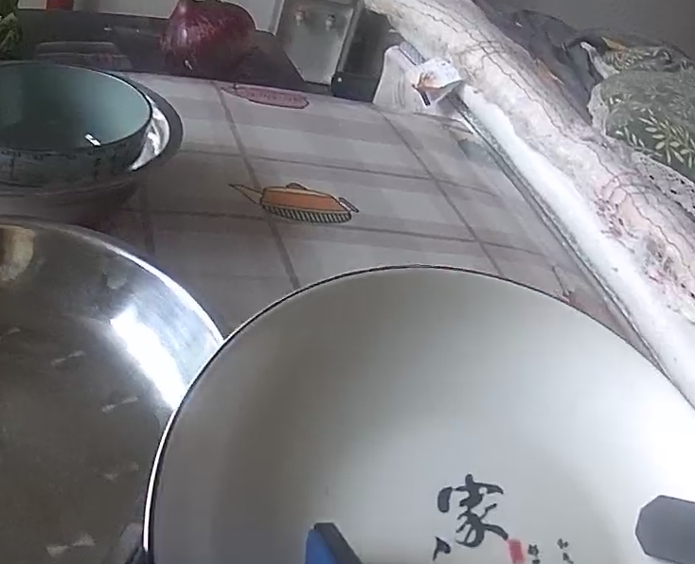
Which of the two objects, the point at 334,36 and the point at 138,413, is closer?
the point at 138,413

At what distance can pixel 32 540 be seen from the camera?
208 millimetres

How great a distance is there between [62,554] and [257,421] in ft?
0.30

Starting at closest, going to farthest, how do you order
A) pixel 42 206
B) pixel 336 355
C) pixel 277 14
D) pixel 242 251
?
pixel 336 355, pixel 42 206, pixel 242 251, pixel 277 14

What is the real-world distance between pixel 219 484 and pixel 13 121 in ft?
0.96

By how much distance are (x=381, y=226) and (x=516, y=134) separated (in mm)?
260

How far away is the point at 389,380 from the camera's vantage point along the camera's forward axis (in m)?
0.21

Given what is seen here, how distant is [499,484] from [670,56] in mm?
866

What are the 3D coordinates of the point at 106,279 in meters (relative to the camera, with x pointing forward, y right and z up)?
(0.287, -0.101, 0.002)

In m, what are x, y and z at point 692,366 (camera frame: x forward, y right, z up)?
(0.434, 0.234, -0.049)

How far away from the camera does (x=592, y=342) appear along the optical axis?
233mm

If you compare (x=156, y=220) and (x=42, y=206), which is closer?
(x=42, y=206)

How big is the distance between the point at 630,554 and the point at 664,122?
51.1 cm

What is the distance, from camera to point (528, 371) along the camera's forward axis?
0.749 feet

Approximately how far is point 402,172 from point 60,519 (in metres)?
0.39

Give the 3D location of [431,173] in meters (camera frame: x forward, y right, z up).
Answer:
(0.555, 0.067, 0.086)

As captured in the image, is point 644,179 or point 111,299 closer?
point 111,299

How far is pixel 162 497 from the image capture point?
0.15 metres

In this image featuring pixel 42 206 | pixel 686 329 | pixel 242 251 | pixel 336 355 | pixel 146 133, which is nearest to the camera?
pixel 336 355

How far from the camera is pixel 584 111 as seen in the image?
699 mm

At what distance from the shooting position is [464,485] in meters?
0.20

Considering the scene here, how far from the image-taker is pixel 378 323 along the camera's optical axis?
214mm

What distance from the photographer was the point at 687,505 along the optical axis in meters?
0.19
